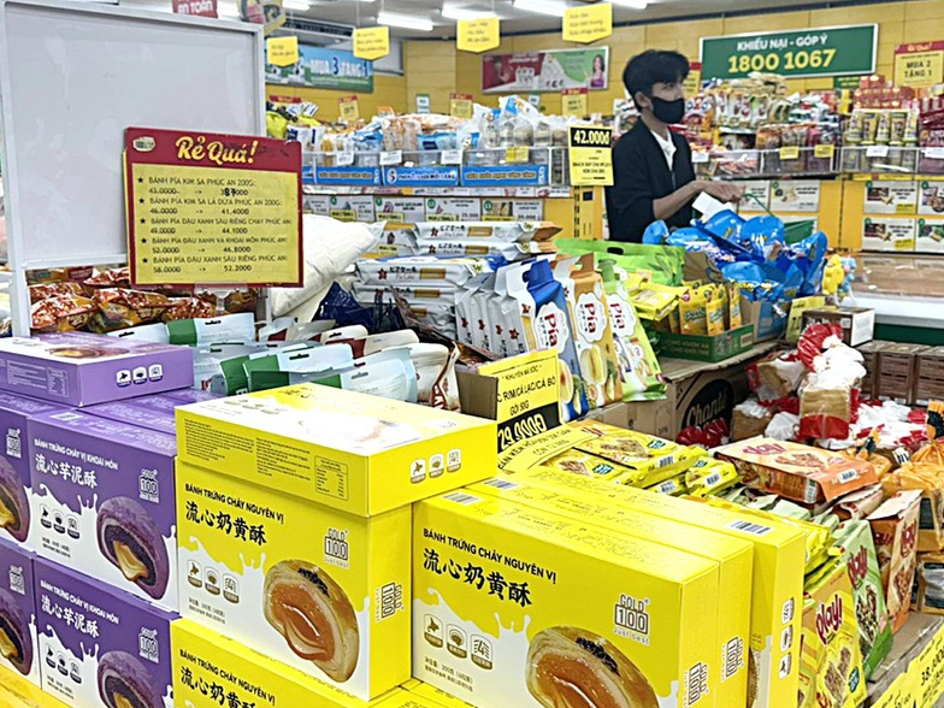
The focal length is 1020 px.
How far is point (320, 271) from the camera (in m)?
2.58
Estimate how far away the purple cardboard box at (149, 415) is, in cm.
164.6
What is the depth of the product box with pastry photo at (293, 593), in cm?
128.6
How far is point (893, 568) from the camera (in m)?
2.06
